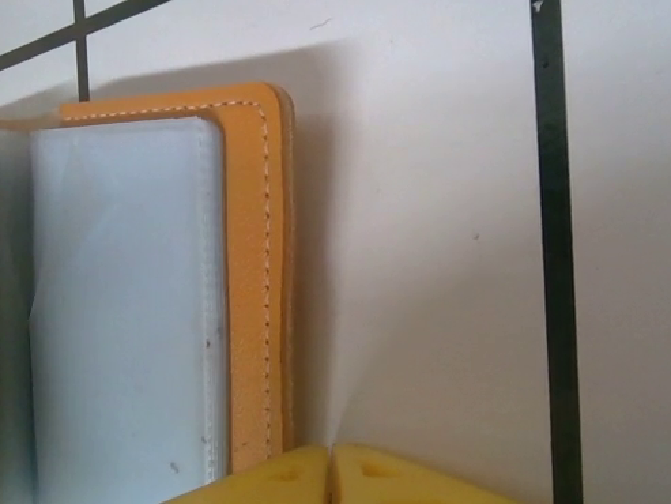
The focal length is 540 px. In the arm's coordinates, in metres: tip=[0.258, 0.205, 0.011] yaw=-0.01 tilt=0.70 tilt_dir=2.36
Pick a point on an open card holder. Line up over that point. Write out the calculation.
Open card holder: pixel (255, 282)
Spot straight below the gripper: (336, 468)
Error right in the picture ~ -0.006 m
Error up in the picture ~ 0.033 m
Picture right, in the arm's axes = (cos(yaw), sin(yaw)) = (cos(-0.01), sin(-0.01)) = (1.000, -0.010)
Picture up, in the arm's axes = (-sin(yaw), cos(yaw)) = (0.010, 1.000)
Move = error right * picture right + error up * picture up = -0.006 * (1.000, -0.010) + 0.033 * (0.010, 1.000) = (-0.006, 0.033) m
Target = tip + move = (0.258, 0.205) + (-0.006, 0.033) = (0.252, 0.238) m
Distance to move = sqrt((-0.006)**2 + 0.033**2) = 0.034 m
Lined up already (within 0.02 m)? 0.034 >= 0.02, so no
